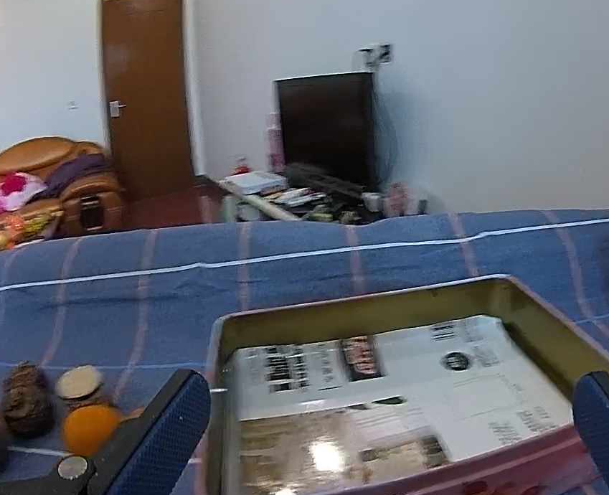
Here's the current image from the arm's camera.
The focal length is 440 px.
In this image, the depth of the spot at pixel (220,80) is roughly 337.9 cm.
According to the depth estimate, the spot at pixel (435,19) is 130.2 cm from the camera.
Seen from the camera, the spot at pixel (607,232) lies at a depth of 32.0 cm.
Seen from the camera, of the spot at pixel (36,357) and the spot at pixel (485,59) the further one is the spot at pixel (485,59).
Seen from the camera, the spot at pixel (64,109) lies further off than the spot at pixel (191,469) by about 340.2 cm.
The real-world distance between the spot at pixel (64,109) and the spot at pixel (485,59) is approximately 384.0 cm.
